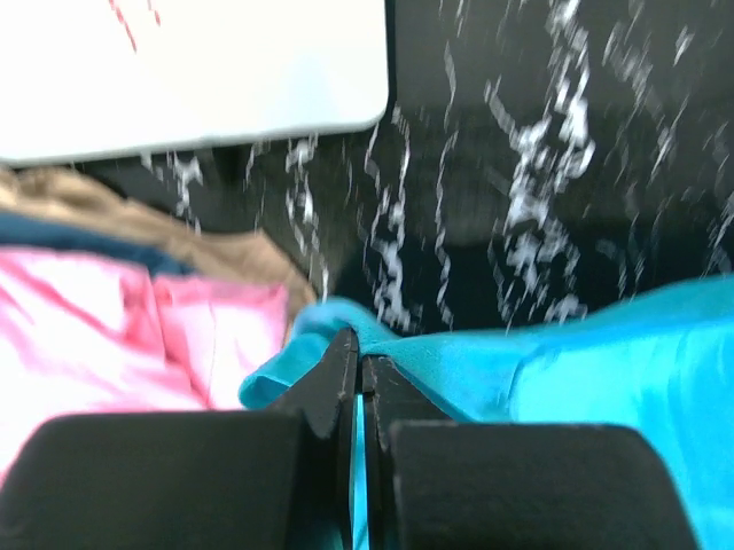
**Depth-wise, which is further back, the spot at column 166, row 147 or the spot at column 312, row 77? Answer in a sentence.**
Between the spot at column 312, row 77 and the spot at column 166, row 147, the one that lies farther from the camera is the spot at column 166, row 147.

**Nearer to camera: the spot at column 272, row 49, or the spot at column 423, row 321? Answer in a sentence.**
Comparing how far the spot at column 272, row 49 and the spot at column 423, row 321 are from the camera, the nearer is the spot at column 272, row 49.

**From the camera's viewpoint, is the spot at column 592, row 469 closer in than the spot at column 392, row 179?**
yes

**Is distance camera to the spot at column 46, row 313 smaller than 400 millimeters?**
yes

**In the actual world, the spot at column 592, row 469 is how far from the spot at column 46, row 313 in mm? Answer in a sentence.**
The vector from the spot at column 592, row 469 to the spot at column 46, row 313 has a length of 285 millimeters.

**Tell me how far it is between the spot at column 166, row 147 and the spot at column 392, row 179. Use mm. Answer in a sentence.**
The vector from the spot at column 166, row 147 to the spot at column 392, row 179 has a length of 157 millimeters.

